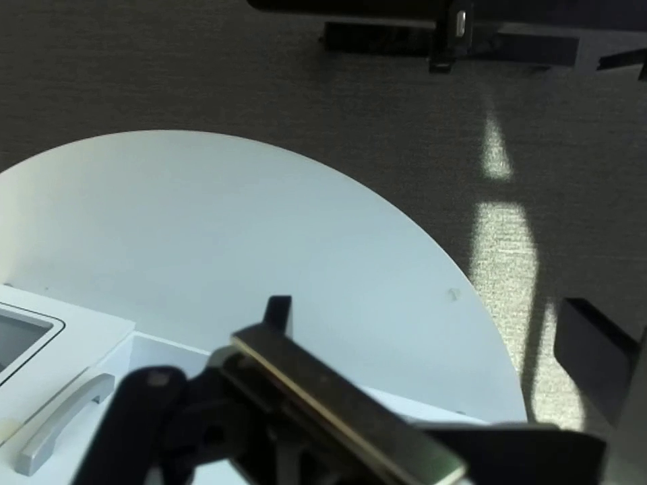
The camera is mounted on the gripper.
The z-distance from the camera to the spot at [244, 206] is 65.4 centimetres.
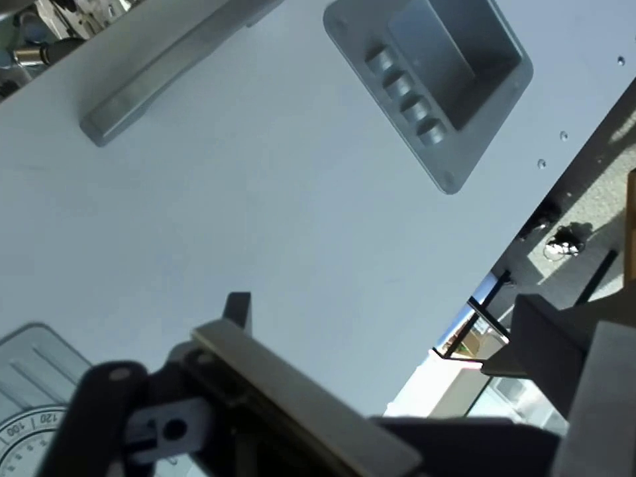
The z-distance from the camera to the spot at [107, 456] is 7.6 centimetres.
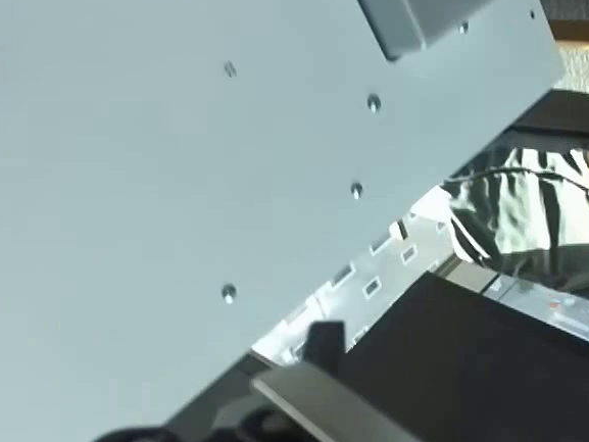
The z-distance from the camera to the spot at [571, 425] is 167.2 centimetres.
